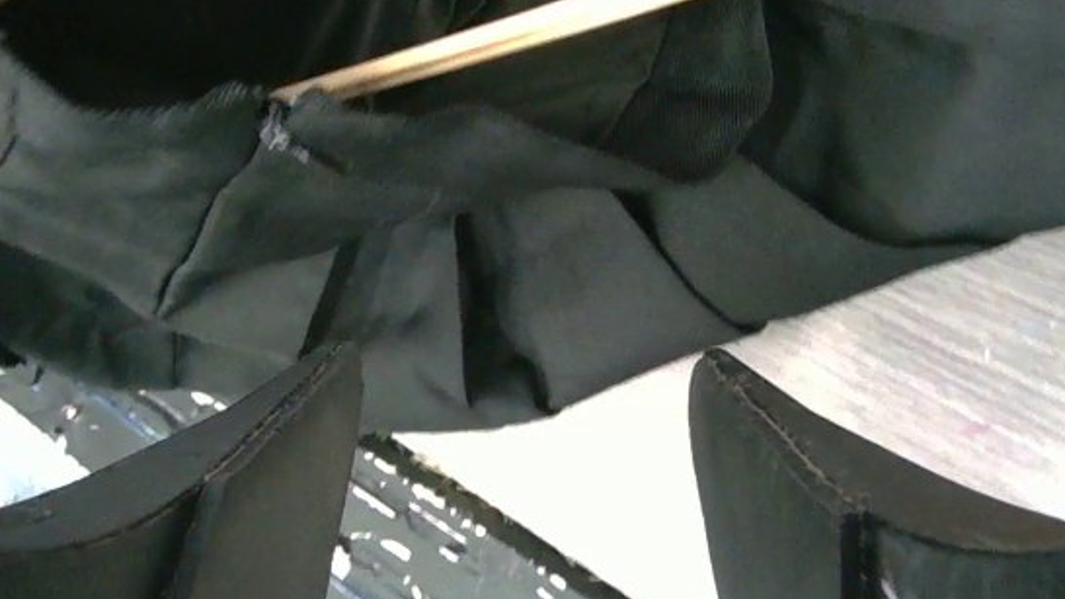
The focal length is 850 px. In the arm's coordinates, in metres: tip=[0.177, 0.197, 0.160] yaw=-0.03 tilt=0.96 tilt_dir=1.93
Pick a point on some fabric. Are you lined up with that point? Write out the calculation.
Fabric: pixel (1054, 57)
Where the gripper would land if it went straight down: (728, 312)
Error right in the picture: about 0.091 m
Error up in the picture: about 0.072 m
Picture right, in the arm's axes = (cos(yaw), sin(yaw)) = (cos(-0.03), sin(-0.03)) = (1.000, -0.030)
Picture up, in the arm's axes = (-sin(yaw), cos(yaw)) = (0.030, 1.000)
Move = error right * picture right + error up * picture up = 0.091 * (1.000, -0.030) + 0.072 * (0.030, 1.000) = (0.093, 0.069) m
New position = tip + move = (0.177, 0.197) + (0.093, 0.069) = (0.270, 0.266) m
Distance to move = sqrt(0.093^2 + 0.069^2) = 0.116 m
Lined up (within 0.02 m)? 0.116 >= 0.02, so no
